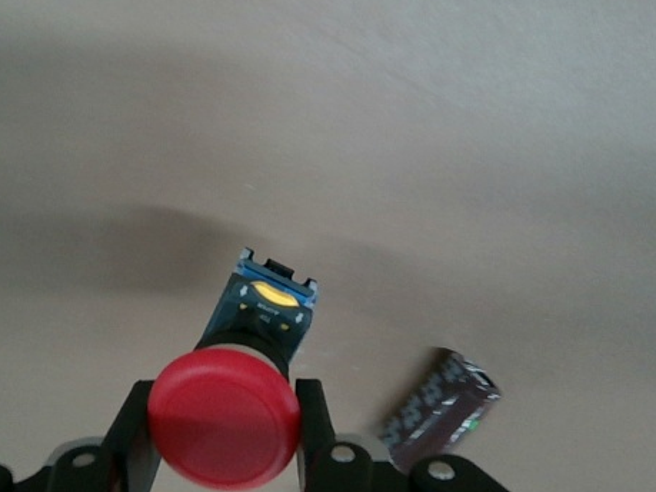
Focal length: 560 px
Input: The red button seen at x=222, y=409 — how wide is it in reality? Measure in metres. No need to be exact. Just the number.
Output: 0.04
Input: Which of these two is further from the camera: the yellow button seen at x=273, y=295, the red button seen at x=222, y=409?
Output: yellow button
